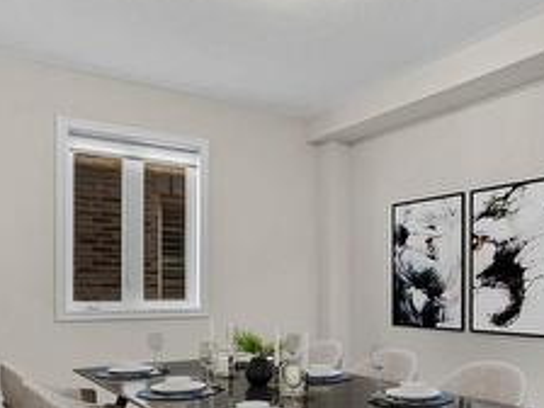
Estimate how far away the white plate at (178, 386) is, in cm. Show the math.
Edges: (149, 386), (207, 385)
Real size ≈ 25.5 cm
Apparent size = sqrt((207 - 149)^2 + (386 - 385)^2) = 58 px
Focal length ≈ 570 px
Depth = focal length * real size / apparent size = 570 * 25.5 / 58 = 250.6 cm
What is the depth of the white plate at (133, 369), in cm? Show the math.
Edges: (107, 370), (153, 368)
Real size ≈ 24.5 cm
Apparent size = sqrt((153 - 107)^2 + (370 - 368)^2) = 46 px
Depth = focal length * real size / apparent size = 570 * 24.5 / 46 = 303.6 cm
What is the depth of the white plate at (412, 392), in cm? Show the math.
Edges: (385, 392), (441, 394)
Real size ≈ 22.9 cm
Apparent size = sqrt((441 - 385)^2 + (394 - 392)^2) = 56 px
Depth = focal length * real size / apparent size = 570 * 22.9 / 56 = 233.1 cm
